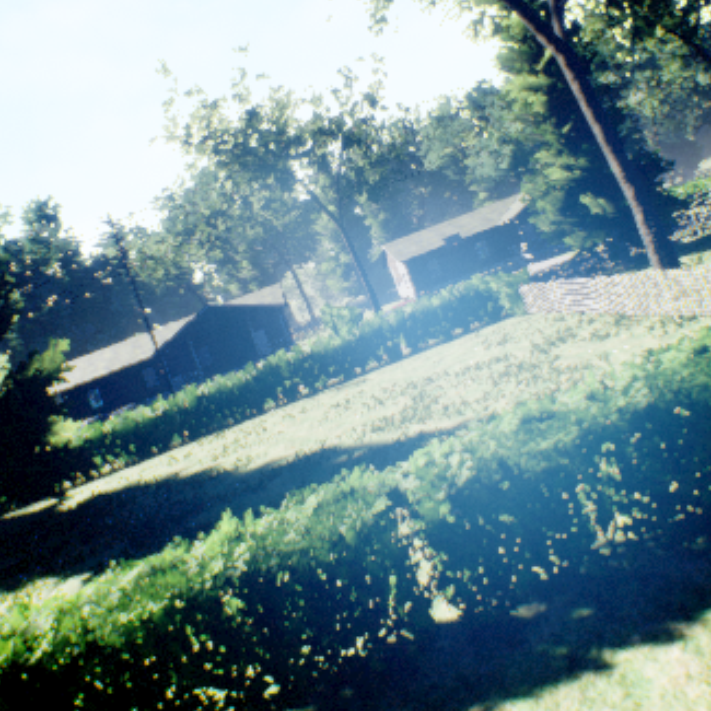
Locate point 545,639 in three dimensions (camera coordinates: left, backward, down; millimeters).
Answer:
(-1824, -7354, 2650)

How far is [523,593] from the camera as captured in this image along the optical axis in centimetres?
833

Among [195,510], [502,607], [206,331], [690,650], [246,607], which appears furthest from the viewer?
[206,331]

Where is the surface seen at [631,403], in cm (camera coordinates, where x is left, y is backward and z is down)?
(-295, -777, 45)

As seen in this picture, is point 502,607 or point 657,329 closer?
point 502,607

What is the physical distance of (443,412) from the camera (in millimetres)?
18337

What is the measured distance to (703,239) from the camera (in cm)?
3329

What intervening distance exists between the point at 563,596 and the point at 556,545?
0.62 meters

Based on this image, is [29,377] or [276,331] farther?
[276,331]

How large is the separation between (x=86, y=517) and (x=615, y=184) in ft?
89.9

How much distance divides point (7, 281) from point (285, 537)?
20.6 meters

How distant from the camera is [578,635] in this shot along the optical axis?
7218 mm

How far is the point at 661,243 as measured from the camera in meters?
20.8

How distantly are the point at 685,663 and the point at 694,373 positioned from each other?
2.89 meters

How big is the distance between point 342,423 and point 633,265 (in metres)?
18.8

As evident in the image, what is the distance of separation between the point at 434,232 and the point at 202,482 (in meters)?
51.9

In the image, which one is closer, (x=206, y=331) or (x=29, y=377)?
(x=29, y=377)

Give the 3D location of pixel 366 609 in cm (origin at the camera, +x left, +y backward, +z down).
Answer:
(-10, -762, 248)

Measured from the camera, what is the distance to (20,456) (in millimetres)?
26463

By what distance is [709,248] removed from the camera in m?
29.5

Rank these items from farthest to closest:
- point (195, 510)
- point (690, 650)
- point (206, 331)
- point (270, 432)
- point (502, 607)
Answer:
point (206, 331) → point (270, 432) → point (195, 510) → point (502, 607) → point (690, 650)

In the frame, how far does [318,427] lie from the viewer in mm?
23250

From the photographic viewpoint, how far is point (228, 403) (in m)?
32.4
